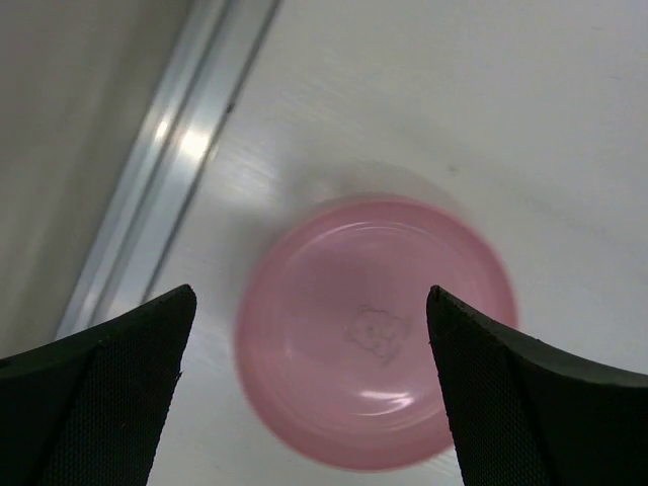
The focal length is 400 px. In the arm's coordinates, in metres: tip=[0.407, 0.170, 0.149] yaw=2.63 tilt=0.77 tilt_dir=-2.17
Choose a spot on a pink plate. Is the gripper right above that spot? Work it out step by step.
Pink plate: pixel (375, 333)
Where the gripper would land: (300, 248)
Gap right in the picture ≈ 0.055 m
Gap up in the picture ≈ -0.064 m
Picture right, in the arm's axes = (cos(yaw), sin(yaw)) = (cos(2.63), sin(2.63)) = (-0.872, 0.490)
Picture up, in the arm's axes = (-sin(yaw), cos(yaw)) = (-0.490, -0.872)
Move = gap right × picture right + gap up × picture up = 0.055 × (-0.872, 0.490) + (-0.064) × (-0.490, -0.872) = (-0.017, 0.083) m
Goal = tip + move = (0.407, 0.170) + (-0.017, 0.083) = (0.390, 0.253) m
Length of the move = √((-0.017)² + 0.083²) = 0.085 m
Lined up (within 0.02 m)? 0.085 ≥ 0.02, so no
